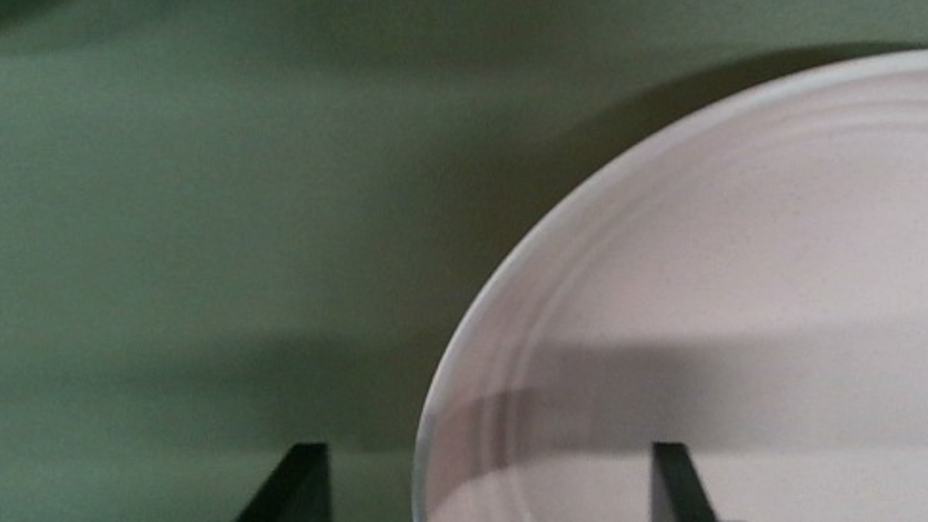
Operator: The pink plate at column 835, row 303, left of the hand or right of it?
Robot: Right
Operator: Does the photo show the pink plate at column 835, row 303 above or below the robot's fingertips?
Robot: Above
